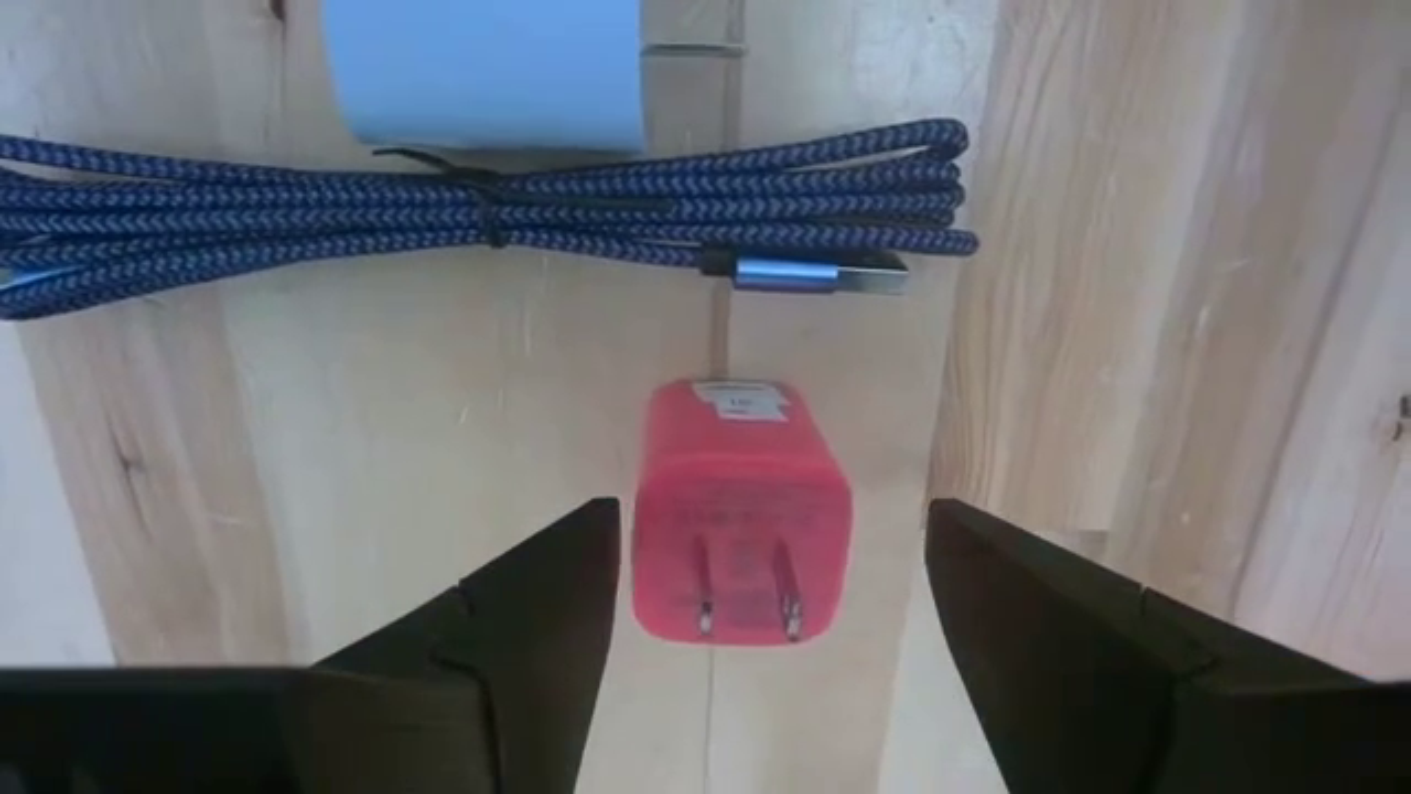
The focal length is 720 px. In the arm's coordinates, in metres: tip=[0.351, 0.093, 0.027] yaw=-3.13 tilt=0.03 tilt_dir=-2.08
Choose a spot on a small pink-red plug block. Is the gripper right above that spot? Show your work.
Small pink-red plug block: pixel (744, 519)
Going straight down, the gripper lands at: (776, 521)
Error right in the image ≈ -0.005 m
Error up in the image ≈ 0.000 m
Image right, in the arm's axes = (cos(yaw), sin(yaw)) = (cos(-3.13), sin(-3.13)) = (-1.000, -0.012)
Image up, in the arm's axes = (-sin(yaw), cos(yaw)) = (0.012, -1.000)
Move = error right × image right + error up × image up = -0.005 × (-1.000, -0.012) + 0.000 × (0.012, -1.000) = (0.005, 0.000) m
Goal = tip + move = (0.351, 0.093) + (0.005, 0.000) = (0.356, 0.093) m
Distance to move = √(0.005² + 0.000²) = 0.005 m
Lined up (within 0.02 m)? 0.005 < 0.02, so yes
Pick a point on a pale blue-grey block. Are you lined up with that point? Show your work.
Pale blue-grey block: pixel (488, 65)
Going straight down, the gripper lands at: (776, 521)
Error right in the image ≈ -0.041 m
Error up in the image ≈ 0.065 m
Image right, in the arm's axes = (cos(yaw), sin(yaw)) = (cos(-3.13), sin(-3.13)) = (-1.000, -0.012)
Image up, in the arm's axes = (-sin(yaw), cos(yaw)) = (0.012, -1.000)
Move = error right × image right + error up × image up = -0.041 × (-1.000, -0.012) + 0.065 × (0.012, -1.000) = (0.042, -0.065) m
Goal = tip + move = (0.351, 0.093) + (0.042, -0.065) = (0.393, 0.028) m
Distance to move = √(0.042² + (-0.065)²) = 0.077 m
Lined up (within 0.02 m)? 0.077 ≥ 0.02, so no
